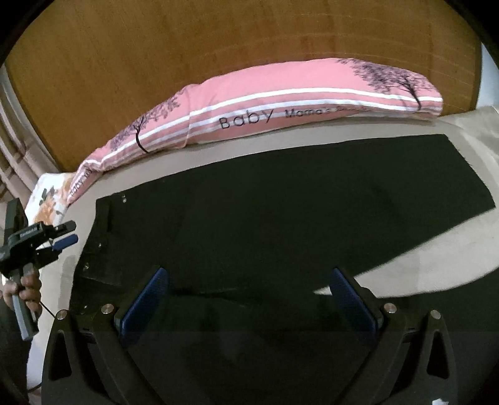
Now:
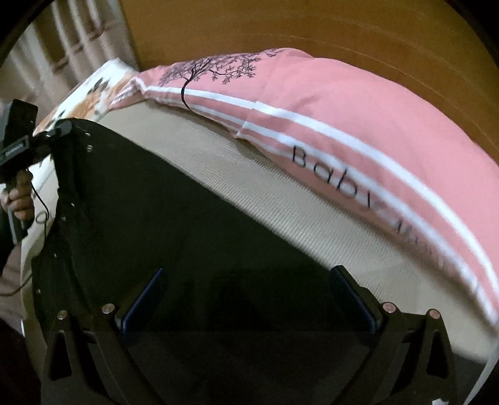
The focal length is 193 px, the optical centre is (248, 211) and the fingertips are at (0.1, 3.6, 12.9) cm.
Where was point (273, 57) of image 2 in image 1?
[183, 93]
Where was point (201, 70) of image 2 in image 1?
[143, 122]
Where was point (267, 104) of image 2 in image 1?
[196, 110]
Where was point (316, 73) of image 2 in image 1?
[209, 86]
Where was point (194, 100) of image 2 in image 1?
[149, 139]
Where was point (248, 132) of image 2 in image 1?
[193, 130]
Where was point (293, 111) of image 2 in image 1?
[209, 106]
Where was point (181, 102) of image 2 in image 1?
[138, 148]
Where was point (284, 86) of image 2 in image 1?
[199, 99]
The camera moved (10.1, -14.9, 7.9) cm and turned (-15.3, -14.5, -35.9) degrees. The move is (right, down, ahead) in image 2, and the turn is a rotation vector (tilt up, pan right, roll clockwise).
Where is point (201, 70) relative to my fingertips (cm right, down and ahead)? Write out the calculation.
Match in image 1: (143, 122)
Lens distortion: noticeable, but triangulation still works here
Corrected for the turn = (143, 122) rotated by (15.3, 14.5, 35.9) degrees = (278, 21)
Disparity in x = 278 − 201 = 77 px
Pixels from centre = 278 − 248 = 30 px
Depth = (focal length × move right − pixels from centre × move ahead) / disparity = (193 × 10.1 − 30 × 7.9) / 77 = (1949.3 − 237) / 77 = 1712.3 / 77 = 22.2 cm
Right of the camera ≈ -6.9 cm
Down from the camera ≈ -20.8 cm
Offset = (right, down, depth) − fingertips = (-6.9, -20.8, 22.2) − (0.1, 3.6, 12.9) = (-7.0, -24.4, 9.3) cm
Between the fingers? no
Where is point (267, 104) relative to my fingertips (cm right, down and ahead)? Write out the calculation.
Match in image 1: (196, 110)
Lens distortion: noticeable, but triangulation still works here
Corrected for the turn = (196, 110) rotated by (15.3, 14.5, 35.9) degrees = (340, 35)
Disparity in x = 340 − 267 = 73 px
Pixels from centre = 340 − 248 = 92 px
Depth = (focal length × move right − pixels from centre × move ahead) / disparity = (193 × 10.1 − 92 × 7.9) / 73 = (1949.3 − 726.8) / 73 = 1222.5 / 73 = 16.7 cm
Right of the camera ≈ 1.8 cm
Down from the camera ≈ -10.5 cm
Offset = (right, down, depth) − fingertips = (1.8, -10.5, 16.7) − (0.1, 3.6, 12.9) = (1.7, -14.1, 3.8) cm
Between the fingers? no
